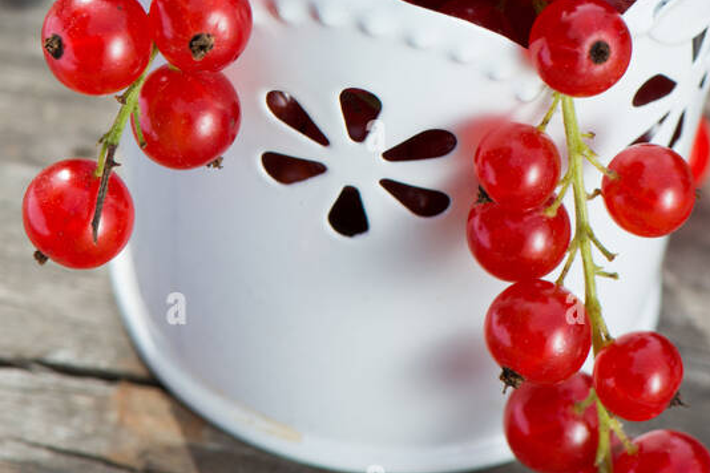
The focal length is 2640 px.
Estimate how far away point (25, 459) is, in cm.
23.8
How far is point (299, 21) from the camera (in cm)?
20.7
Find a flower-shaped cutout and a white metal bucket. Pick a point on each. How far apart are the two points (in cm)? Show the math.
Flower-shaped cutout: pixel (355, 164), depth ≈ 21.6 cm
White metal bucket: pixel (438, 88), depth ≈ 21.1 cm
Difference across the image ≈ 0.9 cm
Depth difference = 21.6 − 21.1 = 0.5 cm
Straight-line distance = √(difference across the image² + depth difference²) = √(0.9² + 0.5²) = 1.0 cm
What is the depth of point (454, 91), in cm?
21.1
